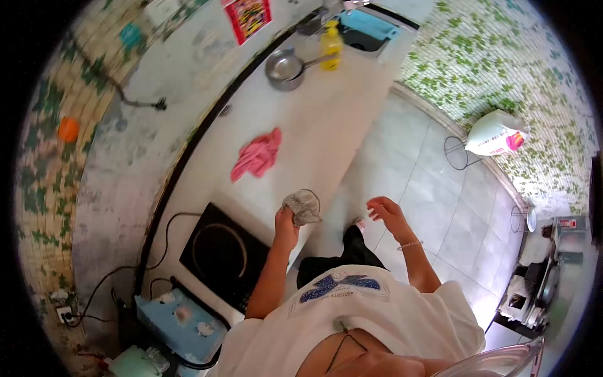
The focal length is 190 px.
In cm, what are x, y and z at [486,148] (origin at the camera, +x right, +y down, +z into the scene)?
(144.1, -42.5, 103.5)

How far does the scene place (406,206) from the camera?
147.8 cm

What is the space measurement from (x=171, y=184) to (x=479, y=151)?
6.667ft

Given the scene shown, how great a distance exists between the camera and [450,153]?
4.857ft

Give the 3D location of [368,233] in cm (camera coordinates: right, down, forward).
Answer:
(44.9, 25.1, 140.7)

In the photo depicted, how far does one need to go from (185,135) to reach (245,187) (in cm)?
33.2

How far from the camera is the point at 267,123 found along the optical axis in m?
0.684

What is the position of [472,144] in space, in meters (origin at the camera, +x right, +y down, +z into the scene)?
(1.337, -0.456, 1.116)

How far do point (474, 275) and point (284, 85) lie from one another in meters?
2.372

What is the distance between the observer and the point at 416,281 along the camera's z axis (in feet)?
1.272

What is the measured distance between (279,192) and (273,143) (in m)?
0.180

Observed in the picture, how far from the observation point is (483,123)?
1046 mm

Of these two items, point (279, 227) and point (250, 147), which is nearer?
point (279, 227)

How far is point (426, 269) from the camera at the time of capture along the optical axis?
38.2cm

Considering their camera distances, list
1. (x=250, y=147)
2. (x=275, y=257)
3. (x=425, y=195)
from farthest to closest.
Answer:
1. (x=425, y=195)
2. (x=250, y=147)
3. (x=275, y=257)

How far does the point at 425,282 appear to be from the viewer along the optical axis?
0.375 m

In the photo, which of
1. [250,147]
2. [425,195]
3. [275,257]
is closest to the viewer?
[275,257]

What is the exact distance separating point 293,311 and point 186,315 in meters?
0.553

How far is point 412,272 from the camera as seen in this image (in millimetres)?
400

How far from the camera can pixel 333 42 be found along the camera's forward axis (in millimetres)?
577

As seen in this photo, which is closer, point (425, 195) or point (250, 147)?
point (250, 147)

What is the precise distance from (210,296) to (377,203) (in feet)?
2.623

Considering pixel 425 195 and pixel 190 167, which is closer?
pixel 190 167
